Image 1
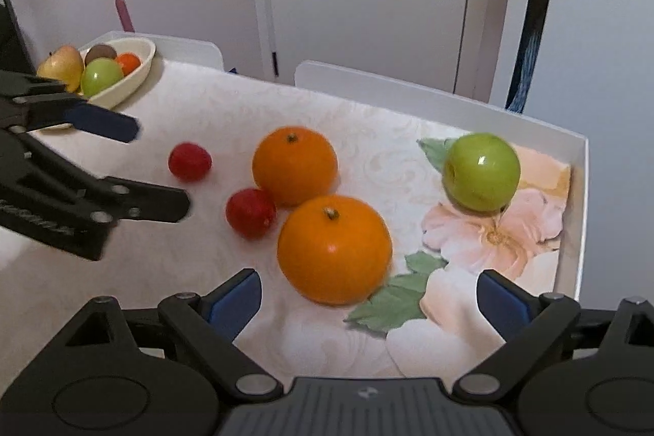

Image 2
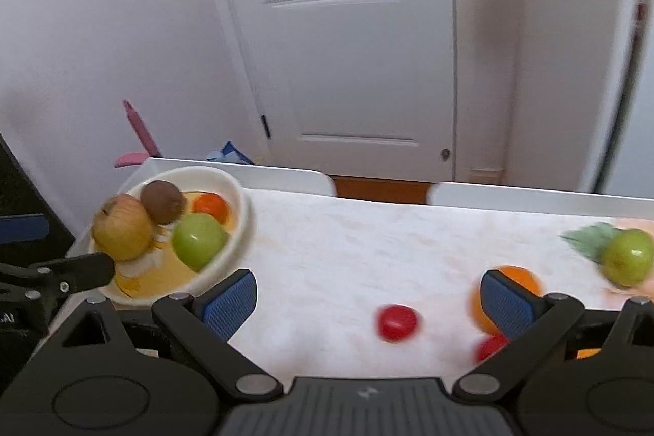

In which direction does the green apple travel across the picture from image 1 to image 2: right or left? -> left
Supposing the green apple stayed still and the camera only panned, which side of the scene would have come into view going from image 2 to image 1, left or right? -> left
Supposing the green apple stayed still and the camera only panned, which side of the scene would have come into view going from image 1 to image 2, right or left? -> right
